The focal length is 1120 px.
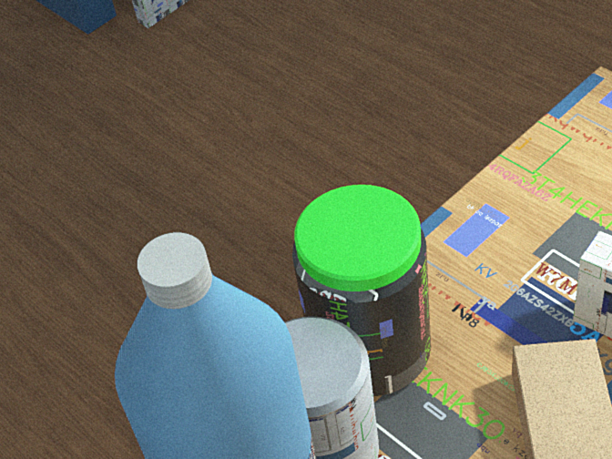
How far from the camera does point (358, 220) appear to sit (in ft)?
2.354

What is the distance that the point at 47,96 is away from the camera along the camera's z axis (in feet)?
7.460

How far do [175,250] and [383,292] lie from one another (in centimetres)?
24.3

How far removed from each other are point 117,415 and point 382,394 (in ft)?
3.431

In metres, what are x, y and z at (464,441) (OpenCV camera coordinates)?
(0.107, 0.143, 0.758)

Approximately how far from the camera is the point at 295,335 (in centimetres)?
69.5

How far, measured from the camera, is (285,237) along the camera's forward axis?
6.412 feet

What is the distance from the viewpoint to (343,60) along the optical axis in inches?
88.36

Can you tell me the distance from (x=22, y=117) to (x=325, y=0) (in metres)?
0.681

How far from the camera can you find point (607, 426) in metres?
0.714

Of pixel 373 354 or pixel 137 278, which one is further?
pixel 137 278

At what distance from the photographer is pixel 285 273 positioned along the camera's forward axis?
1.901 meters

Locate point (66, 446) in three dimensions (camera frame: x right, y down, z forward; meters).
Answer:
(-0.372, 0.337, 1.723)

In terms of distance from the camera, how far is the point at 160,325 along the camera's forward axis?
1.617 ft

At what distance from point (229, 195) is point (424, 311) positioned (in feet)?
4.295

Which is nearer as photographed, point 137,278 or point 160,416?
point 160,416

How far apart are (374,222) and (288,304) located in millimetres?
1151

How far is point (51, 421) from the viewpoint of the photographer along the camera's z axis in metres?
1.756

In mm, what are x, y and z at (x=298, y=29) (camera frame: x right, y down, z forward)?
(-16, -416, 2324)

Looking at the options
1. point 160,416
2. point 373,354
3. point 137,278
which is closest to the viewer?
point 160,416

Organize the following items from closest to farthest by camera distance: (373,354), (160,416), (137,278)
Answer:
(160,416)
(373,354)
(137,278)

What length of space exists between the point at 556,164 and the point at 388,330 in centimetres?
26.8
